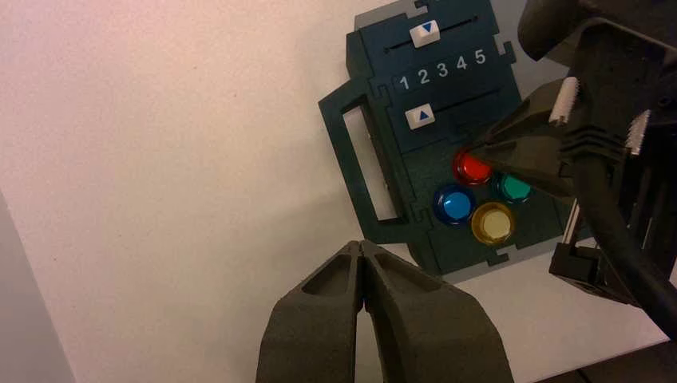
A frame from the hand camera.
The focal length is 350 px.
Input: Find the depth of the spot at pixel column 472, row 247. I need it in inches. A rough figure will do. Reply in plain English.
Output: It's about 10 inches away.
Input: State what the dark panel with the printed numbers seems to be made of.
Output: Dark plastic
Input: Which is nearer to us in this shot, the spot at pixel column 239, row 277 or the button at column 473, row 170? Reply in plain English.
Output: It looks like the button at column 473, row 170 is nearer.
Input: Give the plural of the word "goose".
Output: Geese
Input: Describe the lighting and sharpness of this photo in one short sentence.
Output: The light is uneven and somewhat dim toward the right, and the picture is slightly soft and grainy.
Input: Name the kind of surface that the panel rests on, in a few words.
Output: A plain, pale flat surface
